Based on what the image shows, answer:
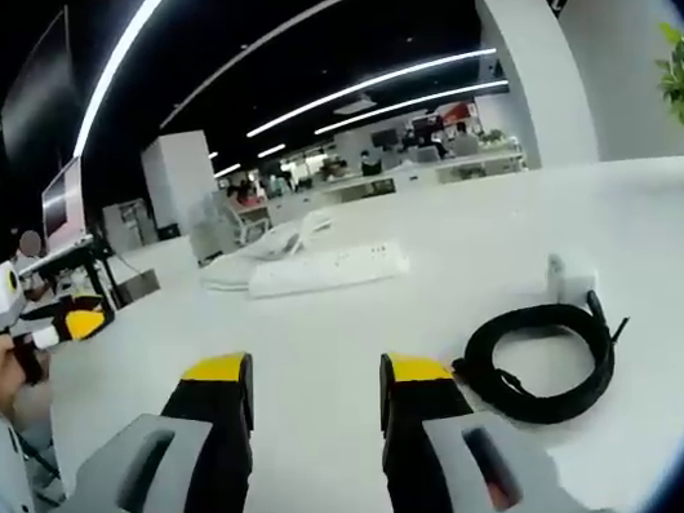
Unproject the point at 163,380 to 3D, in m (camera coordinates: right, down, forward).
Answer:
(-0.132, 0.098, 0.160)

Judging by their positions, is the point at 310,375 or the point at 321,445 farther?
the point at 310,375

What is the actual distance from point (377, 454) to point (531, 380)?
0.080 meters

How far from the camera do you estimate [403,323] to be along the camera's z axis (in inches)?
7.37

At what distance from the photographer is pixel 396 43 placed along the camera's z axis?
103.45 inches

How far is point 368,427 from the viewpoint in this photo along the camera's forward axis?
10.7cm

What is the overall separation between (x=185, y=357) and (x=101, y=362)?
4.72 inches

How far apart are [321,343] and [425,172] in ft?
7.269

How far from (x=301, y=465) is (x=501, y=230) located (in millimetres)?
343

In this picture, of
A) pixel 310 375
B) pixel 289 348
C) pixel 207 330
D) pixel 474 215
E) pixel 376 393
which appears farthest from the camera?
pixel 474 215

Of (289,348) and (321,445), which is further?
(289,348)

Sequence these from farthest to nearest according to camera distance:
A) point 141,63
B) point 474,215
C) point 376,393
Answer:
point 141,63, point 474,215, point 376,393

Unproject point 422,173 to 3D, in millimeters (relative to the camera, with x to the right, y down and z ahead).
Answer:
(688, -682, 2159)

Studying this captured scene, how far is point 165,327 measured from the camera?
258 mm

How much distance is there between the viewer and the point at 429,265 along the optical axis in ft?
0.901

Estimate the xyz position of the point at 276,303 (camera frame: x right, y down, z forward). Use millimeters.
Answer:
(-66, 48, 273)

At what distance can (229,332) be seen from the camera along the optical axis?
22.7cm

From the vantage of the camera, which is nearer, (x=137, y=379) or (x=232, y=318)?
(x=137, y=379)

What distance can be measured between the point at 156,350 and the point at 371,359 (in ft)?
0.659

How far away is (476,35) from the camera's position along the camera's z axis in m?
2.374

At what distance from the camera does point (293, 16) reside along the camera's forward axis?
189.5 cm

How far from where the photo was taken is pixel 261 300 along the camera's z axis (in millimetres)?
287

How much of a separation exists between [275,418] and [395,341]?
8.7 centimetres
